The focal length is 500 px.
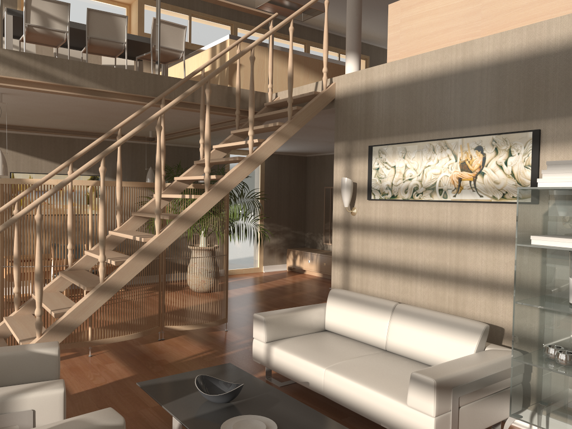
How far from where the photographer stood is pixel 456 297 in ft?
12.4

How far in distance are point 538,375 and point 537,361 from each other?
0.29 metres

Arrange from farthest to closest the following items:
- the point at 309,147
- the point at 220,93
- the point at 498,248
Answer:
the point at 309,147
the point at 220,93
the point at 498,248

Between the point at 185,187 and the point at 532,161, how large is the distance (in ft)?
10.2

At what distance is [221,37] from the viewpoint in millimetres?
9133

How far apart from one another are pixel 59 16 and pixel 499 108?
4399 millimetres

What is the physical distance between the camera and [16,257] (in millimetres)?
4075

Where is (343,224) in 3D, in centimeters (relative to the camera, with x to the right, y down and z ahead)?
(55, 10, 476)

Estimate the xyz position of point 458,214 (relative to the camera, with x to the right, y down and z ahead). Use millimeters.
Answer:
(1307, -2, 3745)

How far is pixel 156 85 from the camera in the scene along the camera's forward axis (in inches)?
192

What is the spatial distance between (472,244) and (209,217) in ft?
14.8

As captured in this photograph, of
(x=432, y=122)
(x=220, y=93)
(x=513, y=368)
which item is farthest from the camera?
(x=220, y=93)

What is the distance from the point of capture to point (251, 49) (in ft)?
14.0

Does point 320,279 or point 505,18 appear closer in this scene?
point 505,18

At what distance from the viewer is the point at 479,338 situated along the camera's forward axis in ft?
10.2

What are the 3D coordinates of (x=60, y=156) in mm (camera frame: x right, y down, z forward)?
(-3456, -886, 7595)

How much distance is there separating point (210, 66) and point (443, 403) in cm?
556

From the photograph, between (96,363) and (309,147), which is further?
(309,147)

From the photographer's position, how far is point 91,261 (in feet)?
14.5

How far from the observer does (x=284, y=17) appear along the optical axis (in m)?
9.92

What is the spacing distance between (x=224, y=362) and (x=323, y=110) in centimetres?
263

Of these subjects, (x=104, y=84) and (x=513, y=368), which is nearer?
(x=513, y=368)

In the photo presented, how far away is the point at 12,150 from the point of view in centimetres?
720
